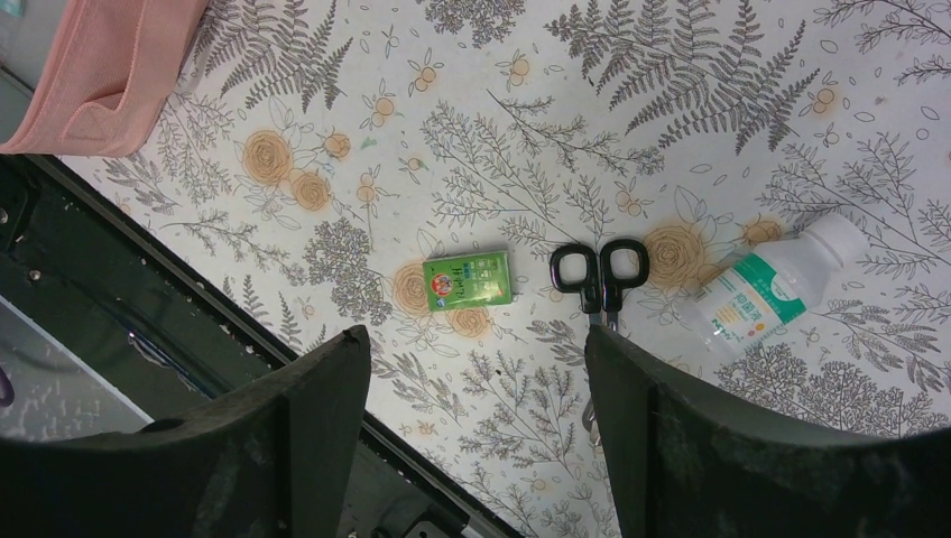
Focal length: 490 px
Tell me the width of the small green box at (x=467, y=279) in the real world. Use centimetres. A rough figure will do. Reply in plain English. The real width of the small green box at (x=467, y=279) is roughly 4 centimetres.
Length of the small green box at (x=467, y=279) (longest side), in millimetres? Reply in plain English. In the real world, the longest dimension of the small green box at (x=467, y=279) is about 57 millimetres.
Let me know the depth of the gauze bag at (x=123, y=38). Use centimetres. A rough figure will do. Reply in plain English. The gauze bag at (x=123, y=38) is at a depth of 29 centimetres.
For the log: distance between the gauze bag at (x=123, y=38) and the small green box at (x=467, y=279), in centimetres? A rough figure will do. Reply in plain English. The 3D distance between the gauze bag at (x=123, y=38) and the small green box at (x=467, y=279) comes to 26 centimetres.
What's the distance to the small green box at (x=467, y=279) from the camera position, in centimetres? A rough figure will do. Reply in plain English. From the lens, the small green box at (x=467, y=279) is about 32 centimetres away.
